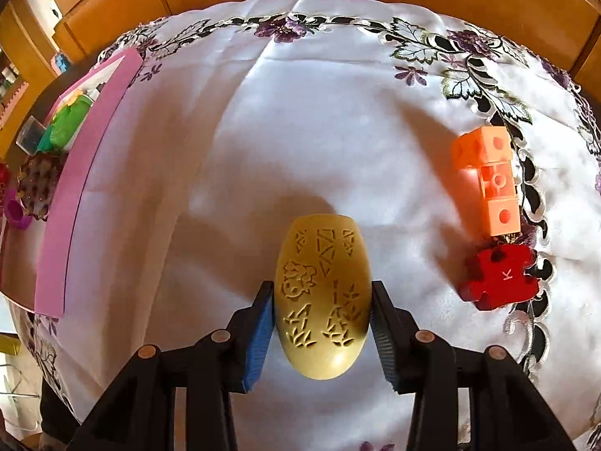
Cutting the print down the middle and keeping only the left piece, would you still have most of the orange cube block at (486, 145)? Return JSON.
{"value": "no"}

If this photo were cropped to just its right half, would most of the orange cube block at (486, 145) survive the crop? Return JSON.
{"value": "yes"}

